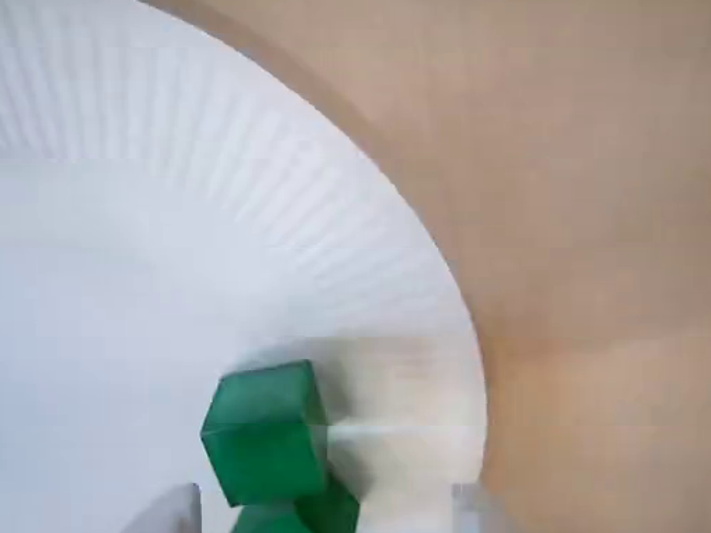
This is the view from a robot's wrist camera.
What's the z-distance of the spot at pixel 50,379 from the camera, in cm? Answer in a sentence. The scene depth at the spot at pixel 50,379 is 11.4 cm.
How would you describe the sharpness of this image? Soft and somewhat blurry.
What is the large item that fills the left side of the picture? It is a white disposable plate with a ridged rim.
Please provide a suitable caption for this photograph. Objects gathered near the rim of a white paper plate, seen from above.
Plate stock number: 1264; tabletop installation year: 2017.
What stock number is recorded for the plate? The stock number recorded for the plate is 1264.
how about the blocks near 265,432, is it farther than 20 cm from the camera
Answer yes or no. no
